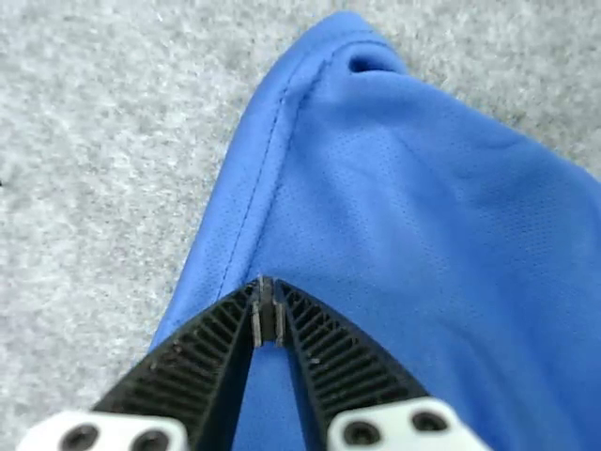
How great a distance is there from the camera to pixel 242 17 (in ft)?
0.398

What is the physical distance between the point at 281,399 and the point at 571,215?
99mm

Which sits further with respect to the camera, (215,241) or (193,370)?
(215,241)

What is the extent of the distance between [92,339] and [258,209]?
6.7cm

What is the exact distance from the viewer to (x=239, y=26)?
0.122 metres

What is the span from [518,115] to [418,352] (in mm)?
76

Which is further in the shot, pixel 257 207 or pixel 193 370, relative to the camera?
pixel 257 207

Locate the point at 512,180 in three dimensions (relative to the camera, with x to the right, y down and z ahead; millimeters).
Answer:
(62, -11, 120)

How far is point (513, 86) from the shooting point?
12.5 cm

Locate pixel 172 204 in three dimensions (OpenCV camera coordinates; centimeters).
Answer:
(-3.5, -0.5, 12.8)

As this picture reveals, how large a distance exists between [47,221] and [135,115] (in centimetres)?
4.2

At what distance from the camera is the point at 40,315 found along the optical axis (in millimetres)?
132

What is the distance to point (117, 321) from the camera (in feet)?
0.435

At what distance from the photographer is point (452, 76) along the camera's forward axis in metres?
0.124

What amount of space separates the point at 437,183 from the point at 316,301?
0.049 metres

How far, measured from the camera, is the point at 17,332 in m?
0.133

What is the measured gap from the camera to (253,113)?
4.62 inches

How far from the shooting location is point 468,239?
0.126m

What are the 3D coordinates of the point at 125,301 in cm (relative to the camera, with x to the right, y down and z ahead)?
(-5.0, 2.5, 13.2)

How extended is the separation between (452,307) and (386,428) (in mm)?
67
